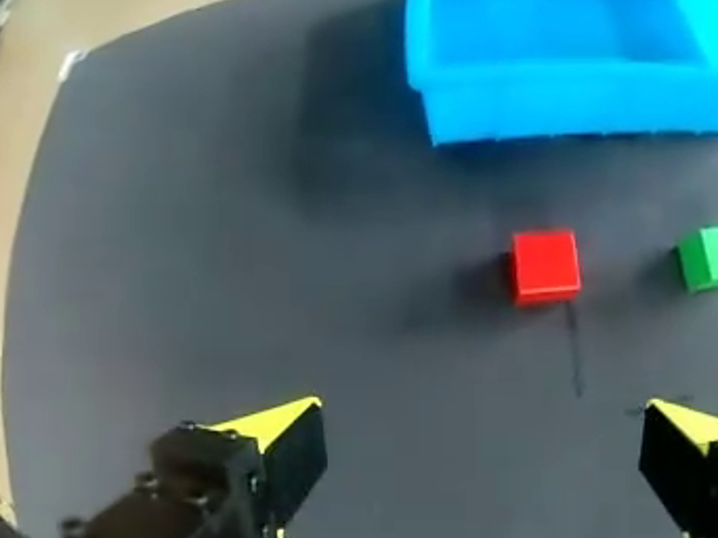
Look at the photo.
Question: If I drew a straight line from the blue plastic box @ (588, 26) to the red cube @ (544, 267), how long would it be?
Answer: roughly 19.6 cm

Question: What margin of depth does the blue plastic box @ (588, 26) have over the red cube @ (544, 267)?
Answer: roughly 5.3 cm

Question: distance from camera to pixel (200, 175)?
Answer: roughly 30.1 cm

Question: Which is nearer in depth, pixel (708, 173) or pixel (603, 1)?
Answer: pixel (708, 173)

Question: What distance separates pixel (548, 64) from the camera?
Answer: roughly 17.5 cm

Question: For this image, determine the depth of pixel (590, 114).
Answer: roughly 21.0 cm

